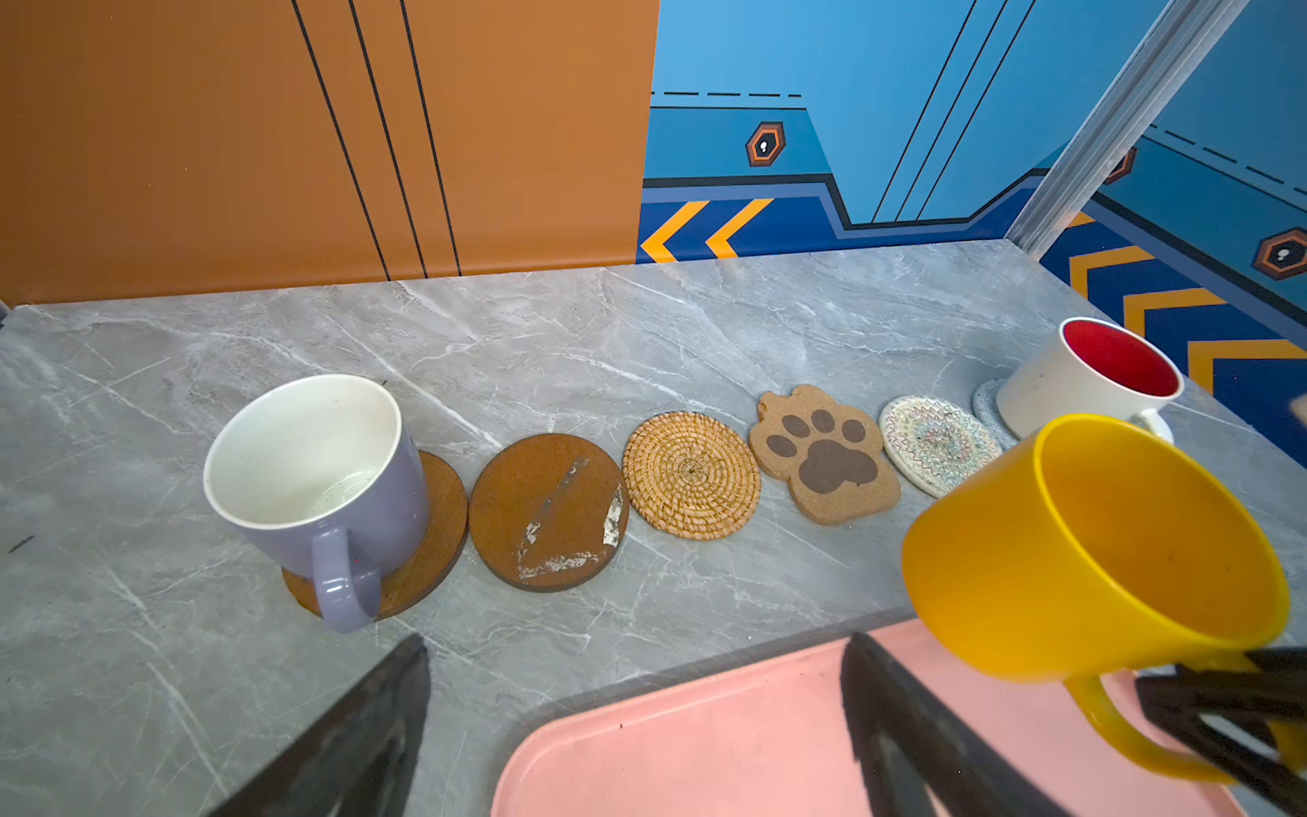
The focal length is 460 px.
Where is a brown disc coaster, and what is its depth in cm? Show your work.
Position in the image: (546, 517)
Edges: (471, 531), (625, 494)
Apparent span = √((625 − 471)² + (531 − 494)²) = 158 px
Physical span ≈ 10.4 cm
Distance = focal length × physical span ÷ apparent span = 460 × 10.4 ÷ 158 = 30.3 cm
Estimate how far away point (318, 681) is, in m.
0.250
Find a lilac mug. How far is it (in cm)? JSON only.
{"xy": [315, 478], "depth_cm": 28.4}
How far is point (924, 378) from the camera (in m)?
0.449
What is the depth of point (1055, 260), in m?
0.661
